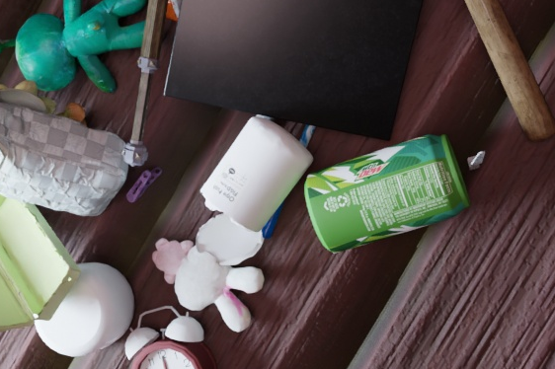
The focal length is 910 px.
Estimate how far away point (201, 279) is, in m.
0.927
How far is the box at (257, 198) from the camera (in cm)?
91.4
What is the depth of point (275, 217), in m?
0.934
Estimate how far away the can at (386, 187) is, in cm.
87.9
